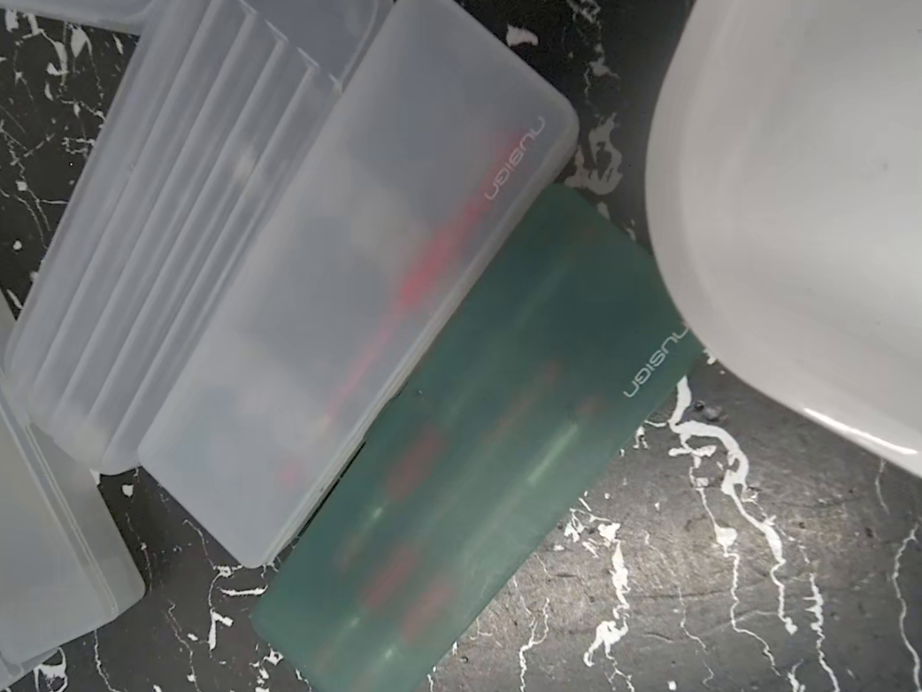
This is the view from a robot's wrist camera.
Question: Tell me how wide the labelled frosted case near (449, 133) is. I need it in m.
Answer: 0.074 m

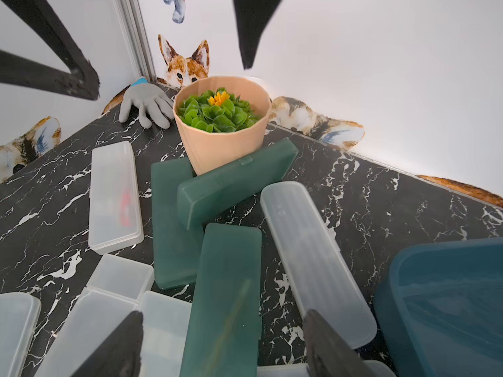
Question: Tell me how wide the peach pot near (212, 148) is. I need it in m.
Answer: 0.136 m

